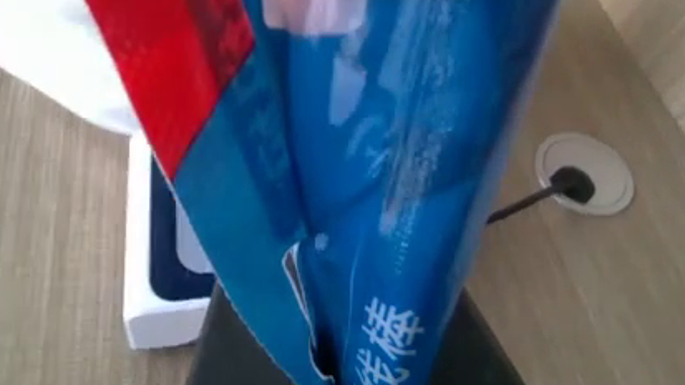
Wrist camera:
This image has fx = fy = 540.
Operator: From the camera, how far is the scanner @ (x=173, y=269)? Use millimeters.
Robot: ~210 mm.
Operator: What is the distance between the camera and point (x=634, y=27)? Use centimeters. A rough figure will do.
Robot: ~40 cm.
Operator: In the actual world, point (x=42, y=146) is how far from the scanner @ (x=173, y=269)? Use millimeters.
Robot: ~136 mm.
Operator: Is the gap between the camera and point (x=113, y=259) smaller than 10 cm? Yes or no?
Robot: No.
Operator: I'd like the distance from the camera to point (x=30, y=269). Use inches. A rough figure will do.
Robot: ~10 in.
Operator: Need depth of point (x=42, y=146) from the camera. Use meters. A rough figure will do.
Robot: ~0.28 m.
